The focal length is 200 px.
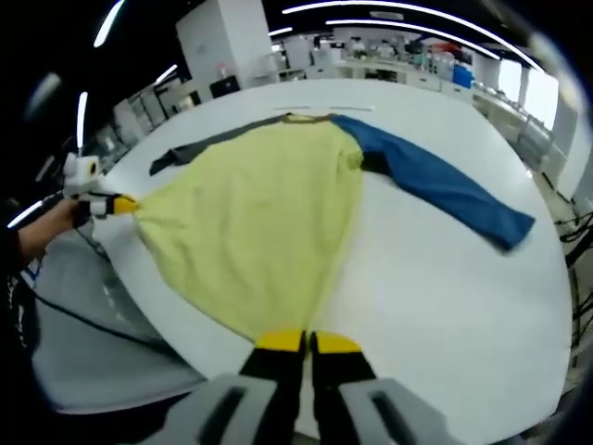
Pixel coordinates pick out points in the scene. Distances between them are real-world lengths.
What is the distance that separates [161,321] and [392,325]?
238 mm

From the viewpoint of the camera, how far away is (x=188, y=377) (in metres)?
0.115

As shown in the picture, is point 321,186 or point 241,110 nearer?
point 321,186

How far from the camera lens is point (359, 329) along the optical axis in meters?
0.136

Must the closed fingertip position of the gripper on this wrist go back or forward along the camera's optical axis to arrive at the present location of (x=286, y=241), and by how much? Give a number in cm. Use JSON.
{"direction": "forward", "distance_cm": 3.5}

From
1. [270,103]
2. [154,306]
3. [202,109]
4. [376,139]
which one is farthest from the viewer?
[202,109]

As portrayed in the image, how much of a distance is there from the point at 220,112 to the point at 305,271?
0.815m

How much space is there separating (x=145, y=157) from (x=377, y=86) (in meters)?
1.017

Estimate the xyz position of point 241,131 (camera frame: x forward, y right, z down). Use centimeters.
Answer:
(41.2, -15.7, -26.4)

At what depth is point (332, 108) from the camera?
0.420m

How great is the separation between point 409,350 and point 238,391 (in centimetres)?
12.8

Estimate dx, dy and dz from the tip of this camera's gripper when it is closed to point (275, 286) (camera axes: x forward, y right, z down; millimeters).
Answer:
(14, -33, -19)

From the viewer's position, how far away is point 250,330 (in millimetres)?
133

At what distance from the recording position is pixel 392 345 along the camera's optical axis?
0.403ft

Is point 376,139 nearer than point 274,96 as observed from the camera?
Yes

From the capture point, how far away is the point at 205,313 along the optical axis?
0.159m

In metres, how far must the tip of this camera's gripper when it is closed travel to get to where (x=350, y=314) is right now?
0.030

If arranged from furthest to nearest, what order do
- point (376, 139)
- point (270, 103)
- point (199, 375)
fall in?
1. point (270, 103)
2. point (376, 139)
3. point (199, 375)

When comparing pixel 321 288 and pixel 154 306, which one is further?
pixel 154 306

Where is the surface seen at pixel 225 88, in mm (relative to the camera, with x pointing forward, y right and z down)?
(1975, -1115, -2106)

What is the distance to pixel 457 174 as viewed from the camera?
214 millimetres

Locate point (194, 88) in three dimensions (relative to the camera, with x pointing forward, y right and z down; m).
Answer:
(2.206, -1.914, -2.587)

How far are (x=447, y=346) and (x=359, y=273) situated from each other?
0.103 metres

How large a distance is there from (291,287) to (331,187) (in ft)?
0.333

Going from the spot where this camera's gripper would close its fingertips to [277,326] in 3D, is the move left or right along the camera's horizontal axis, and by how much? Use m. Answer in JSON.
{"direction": "left", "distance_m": 0.031}

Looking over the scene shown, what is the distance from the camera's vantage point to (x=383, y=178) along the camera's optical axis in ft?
0.714

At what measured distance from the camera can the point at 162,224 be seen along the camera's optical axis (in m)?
0.194
